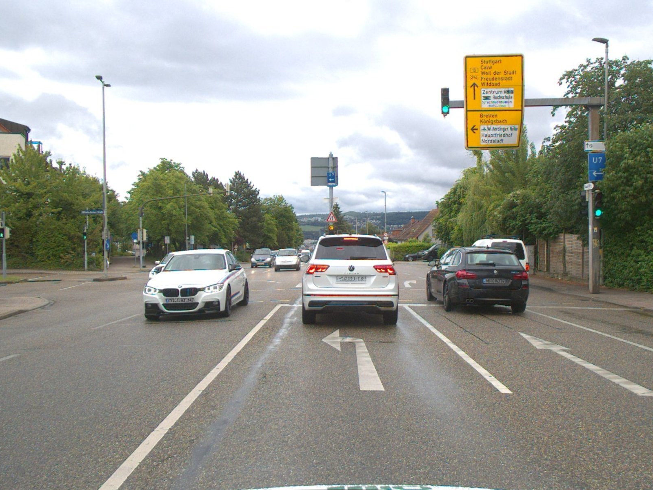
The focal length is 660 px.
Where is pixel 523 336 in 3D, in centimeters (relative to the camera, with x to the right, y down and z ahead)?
(326, 144, 1085)

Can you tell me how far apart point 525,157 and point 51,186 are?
1271 inches

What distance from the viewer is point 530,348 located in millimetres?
9582

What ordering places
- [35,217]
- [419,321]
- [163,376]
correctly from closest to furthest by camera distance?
[163,376] < [419,321] < [35,217]

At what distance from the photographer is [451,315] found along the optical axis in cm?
1407

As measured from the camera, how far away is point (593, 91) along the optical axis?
959 inches

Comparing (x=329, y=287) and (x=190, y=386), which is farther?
(x=329, y=287)

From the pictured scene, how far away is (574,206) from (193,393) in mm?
22747

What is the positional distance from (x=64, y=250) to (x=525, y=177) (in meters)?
32.0

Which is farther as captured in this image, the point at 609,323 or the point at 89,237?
the point at 89,237

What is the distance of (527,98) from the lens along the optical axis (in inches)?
859

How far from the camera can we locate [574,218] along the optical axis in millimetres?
27083

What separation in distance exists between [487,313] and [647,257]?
9416 millimetres

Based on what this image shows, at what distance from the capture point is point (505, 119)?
71.4ft

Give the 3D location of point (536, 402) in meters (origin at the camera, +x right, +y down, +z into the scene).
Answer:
(2.03, 1.45, 6.32)

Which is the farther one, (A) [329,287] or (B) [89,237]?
(B) [89,237]

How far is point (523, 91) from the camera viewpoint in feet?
71.2

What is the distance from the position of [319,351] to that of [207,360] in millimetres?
1543

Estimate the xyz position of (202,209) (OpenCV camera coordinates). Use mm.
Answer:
(-14643, -3979, 78115)

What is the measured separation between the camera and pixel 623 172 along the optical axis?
65.8 ft

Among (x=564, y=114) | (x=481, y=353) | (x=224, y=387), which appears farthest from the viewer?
(x=564, y=114)

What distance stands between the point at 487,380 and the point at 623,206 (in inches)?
620

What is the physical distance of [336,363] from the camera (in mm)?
8257
